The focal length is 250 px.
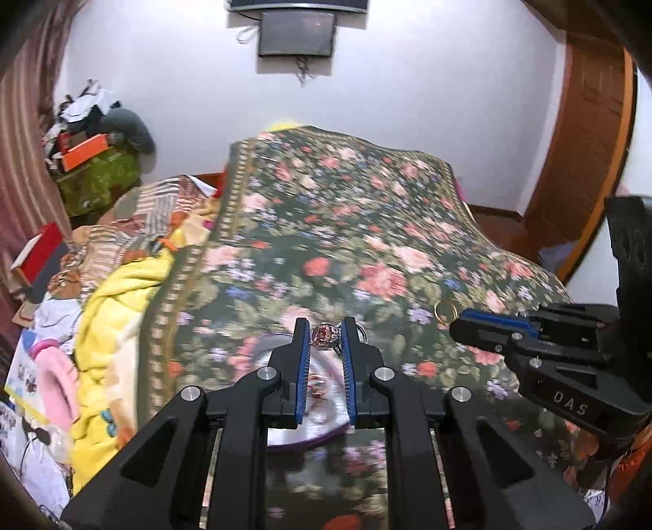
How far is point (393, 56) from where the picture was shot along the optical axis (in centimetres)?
104.3

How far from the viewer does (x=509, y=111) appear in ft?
4.114

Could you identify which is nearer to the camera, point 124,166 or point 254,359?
point 254,359

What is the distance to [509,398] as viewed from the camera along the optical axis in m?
0.192

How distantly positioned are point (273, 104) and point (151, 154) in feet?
2.811

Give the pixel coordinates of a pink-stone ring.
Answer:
(326, 335)

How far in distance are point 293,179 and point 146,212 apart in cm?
59.8

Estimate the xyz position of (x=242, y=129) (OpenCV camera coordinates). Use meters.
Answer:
(-0.499, -0.782, 1.263)

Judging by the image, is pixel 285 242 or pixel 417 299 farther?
pixel 285 242

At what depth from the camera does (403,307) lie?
0.853 ft

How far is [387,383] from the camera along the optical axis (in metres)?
0.073

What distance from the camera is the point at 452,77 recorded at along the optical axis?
112.0 centimetres

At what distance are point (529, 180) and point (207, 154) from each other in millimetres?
2586

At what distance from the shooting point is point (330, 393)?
0.179m

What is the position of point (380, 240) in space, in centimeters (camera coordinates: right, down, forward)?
(7.4, -3.1, 34.6)

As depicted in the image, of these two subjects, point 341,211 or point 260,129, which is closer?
point 341,211

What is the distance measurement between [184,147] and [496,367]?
1713mm

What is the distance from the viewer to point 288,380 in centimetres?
7.9
